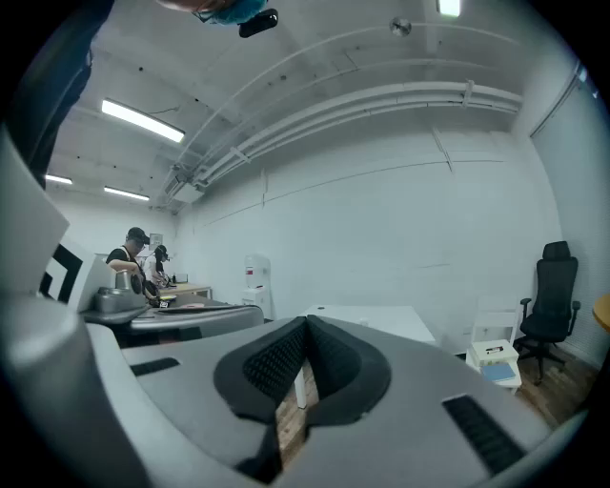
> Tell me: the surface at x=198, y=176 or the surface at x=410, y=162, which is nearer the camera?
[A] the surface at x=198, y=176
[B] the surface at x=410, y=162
[B]
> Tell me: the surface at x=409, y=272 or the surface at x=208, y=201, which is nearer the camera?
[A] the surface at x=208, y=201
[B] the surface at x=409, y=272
[B]
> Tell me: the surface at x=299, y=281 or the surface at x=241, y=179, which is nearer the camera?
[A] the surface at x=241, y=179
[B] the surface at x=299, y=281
[B]
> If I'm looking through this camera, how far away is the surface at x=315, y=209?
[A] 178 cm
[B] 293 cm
[A]
